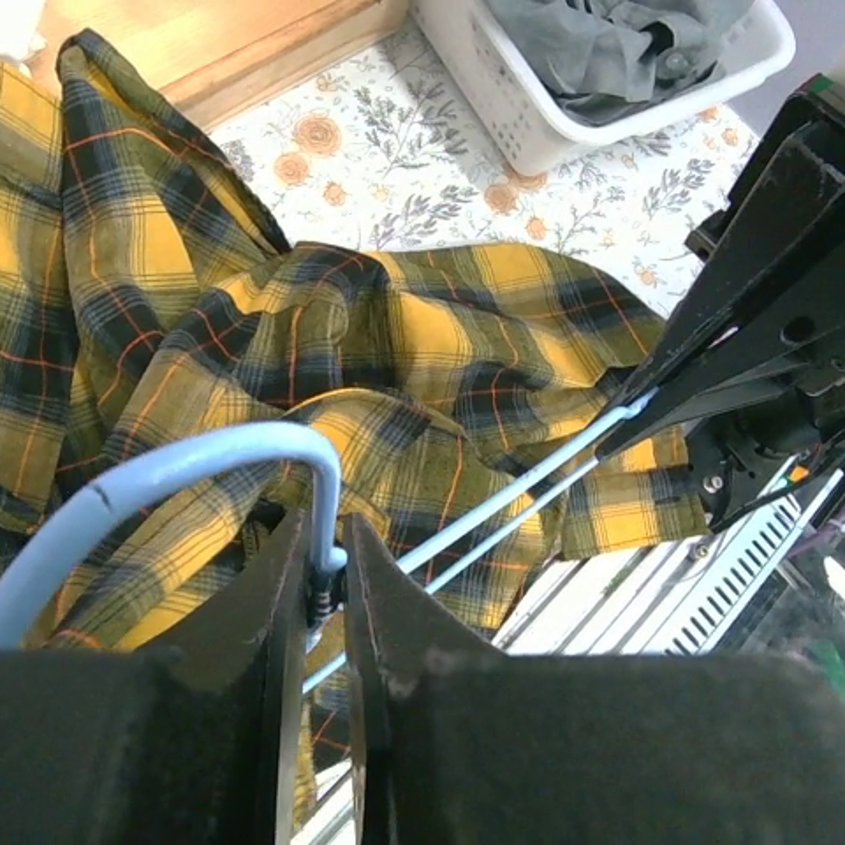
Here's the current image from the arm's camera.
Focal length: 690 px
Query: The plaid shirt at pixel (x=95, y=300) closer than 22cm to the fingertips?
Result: No
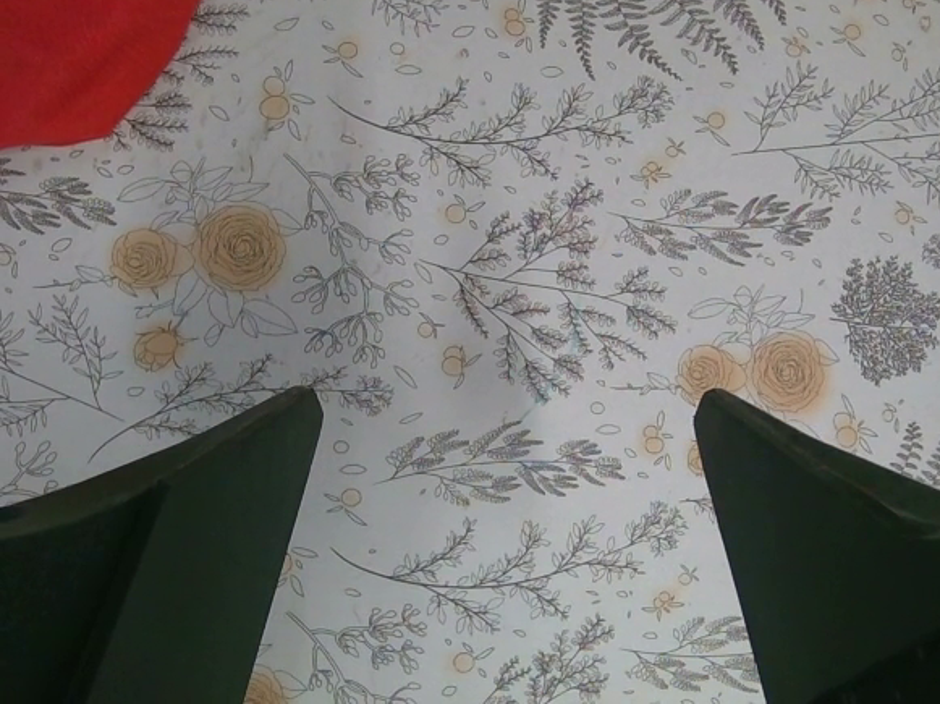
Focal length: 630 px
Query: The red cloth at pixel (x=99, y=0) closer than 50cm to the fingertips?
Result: Yes
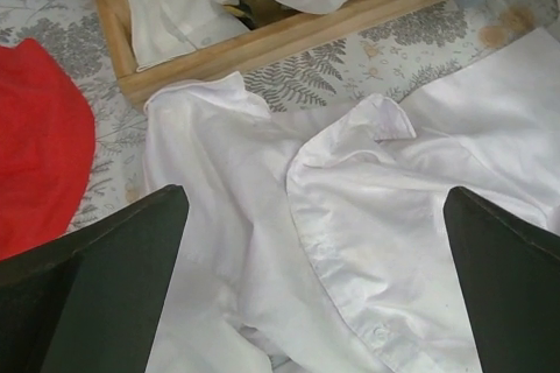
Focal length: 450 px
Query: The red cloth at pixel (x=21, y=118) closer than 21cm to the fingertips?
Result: No
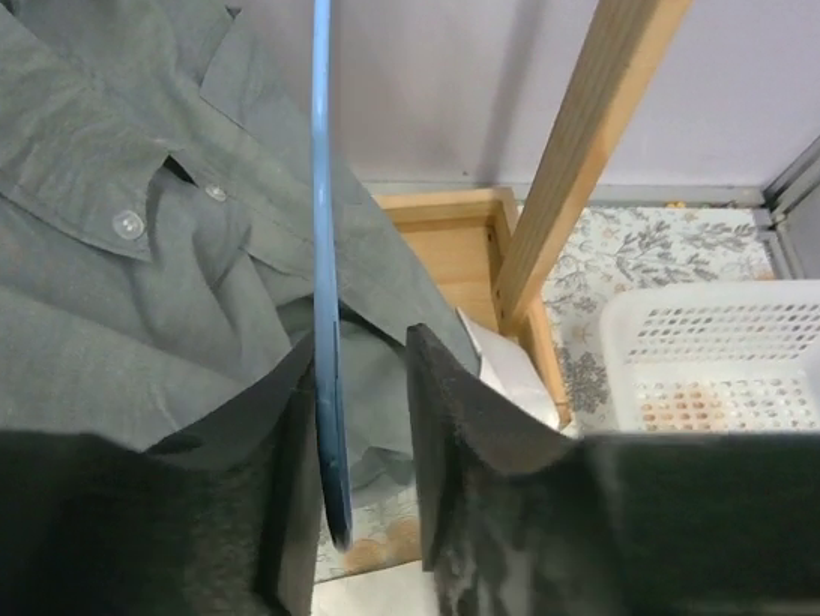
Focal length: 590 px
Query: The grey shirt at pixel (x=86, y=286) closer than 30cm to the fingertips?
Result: Yes
